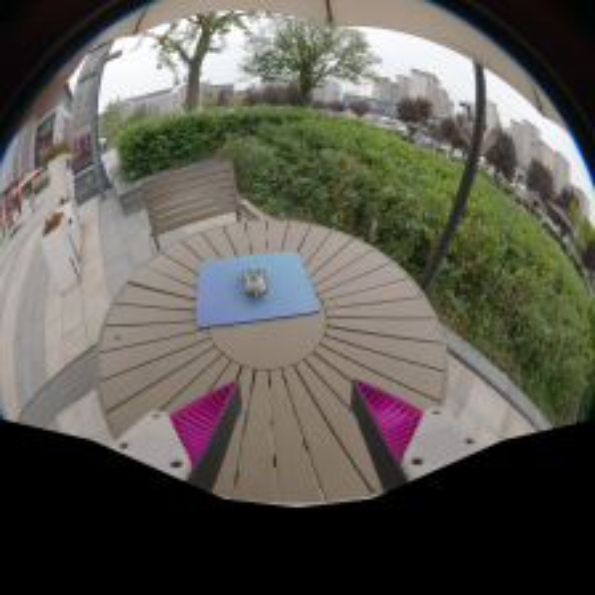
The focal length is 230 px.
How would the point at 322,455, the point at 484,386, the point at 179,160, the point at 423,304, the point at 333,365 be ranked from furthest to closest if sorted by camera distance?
the point at 179,160 > the point at 484,386 > the point at 423,304 > the point at 333,365 > the point at 322,455

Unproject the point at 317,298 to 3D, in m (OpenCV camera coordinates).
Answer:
(0.043, 0.005, 0.512)

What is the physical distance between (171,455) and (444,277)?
1.764 meters

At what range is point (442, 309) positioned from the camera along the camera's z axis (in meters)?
1.510

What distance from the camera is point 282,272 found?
562mm

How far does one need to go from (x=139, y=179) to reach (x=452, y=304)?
392.5cm

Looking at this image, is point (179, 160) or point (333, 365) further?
point (179, 160)

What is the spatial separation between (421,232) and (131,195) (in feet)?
10.636

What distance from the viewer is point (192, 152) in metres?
2.678

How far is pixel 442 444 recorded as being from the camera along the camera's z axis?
67 millimetres

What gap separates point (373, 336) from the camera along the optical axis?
1.502 ft

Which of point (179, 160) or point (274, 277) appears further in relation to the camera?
point (179, 160)

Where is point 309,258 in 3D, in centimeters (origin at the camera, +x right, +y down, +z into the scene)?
(3.1, -10.1, 61.8)

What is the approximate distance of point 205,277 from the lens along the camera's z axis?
0.530m

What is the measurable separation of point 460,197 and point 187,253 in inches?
37.75

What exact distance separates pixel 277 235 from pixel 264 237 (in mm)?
42

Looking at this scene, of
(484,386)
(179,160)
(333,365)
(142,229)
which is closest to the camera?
(333,365)

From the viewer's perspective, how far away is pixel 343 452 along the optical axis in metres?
0.295

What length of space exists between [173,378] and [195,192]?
3.127 ft

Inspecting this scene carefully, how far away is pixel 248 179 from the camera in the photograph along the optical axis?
2.379 meters

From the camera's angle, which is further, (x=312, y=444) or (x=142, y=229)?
(x=142, y=229)

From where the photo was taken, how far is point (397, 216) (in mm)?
1574

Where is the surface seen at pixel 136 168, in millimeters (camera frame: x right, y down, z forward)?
(-2257, -1794, 2257)
